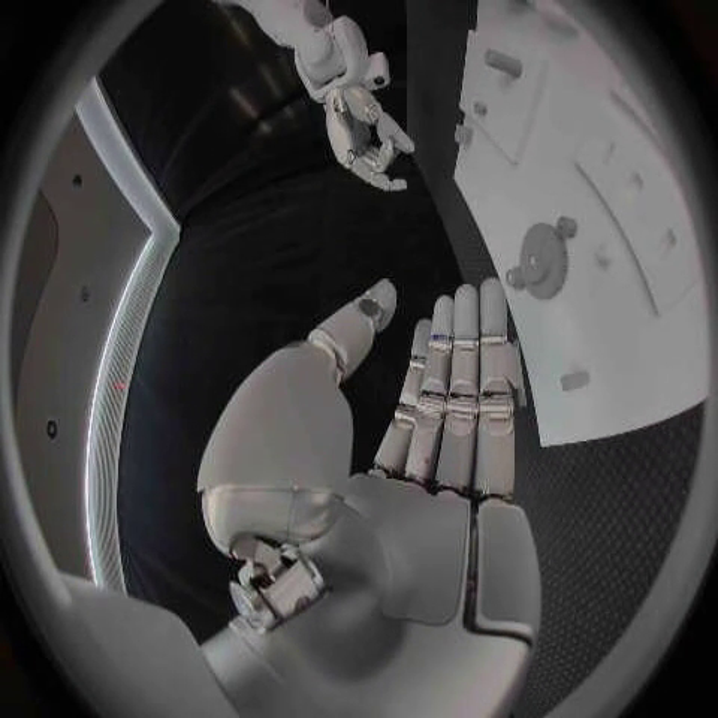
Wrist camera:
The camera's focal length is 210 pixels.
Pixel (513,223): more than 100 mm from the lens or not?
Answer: yes
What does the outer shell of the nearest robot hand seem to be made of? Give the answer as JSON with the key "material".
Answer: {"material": "plastic"}
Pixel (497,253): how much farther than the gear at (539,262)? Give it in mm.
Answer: 100
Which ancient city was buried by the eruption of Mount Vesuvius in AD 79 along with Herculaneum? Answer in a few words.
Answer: Pompeii.
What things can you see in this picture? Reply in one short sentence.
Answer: I can see two robot hands, a pale board with a round toothed part and small pegs on it, a dark textured surface, and a bright light strip.
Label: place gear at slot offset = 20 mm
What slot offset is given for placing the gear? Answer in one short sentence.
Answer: The gear's slot offset is 20 mm.
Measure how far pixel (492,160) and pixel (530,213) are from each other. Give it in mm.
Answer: 93
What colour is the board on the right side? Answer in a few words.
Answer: Pale grey or white.
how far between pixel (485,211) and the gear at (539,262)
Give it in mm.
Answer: 153
